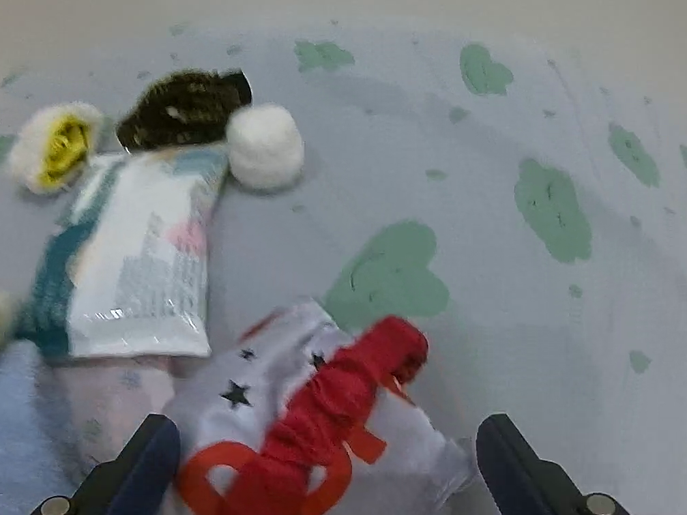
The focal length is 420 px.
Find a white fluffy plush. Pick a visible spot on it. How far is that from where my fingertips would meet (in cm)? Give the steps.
Where the fingertips would meet: at (332, 420), depth ≈ 12.9 cm
White fluffy plush: at (263, 138), depth ≈ 17.9 cm
Ahead = object depth − fingertip depth = 17.9 − 12.9 = 5.0 cm
Right of the fingertips ≈ -3.1 cm
Down from the fingertips ≈ -11.1 cm
Distance = √(ahead² + right² + down²) = √(5.0² + (-3.1)² + (-11.1)²) = 12.6 cm
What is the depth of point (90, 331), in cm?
13.4
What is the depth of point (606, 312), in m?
0.17
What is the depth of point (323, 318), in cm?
14.8
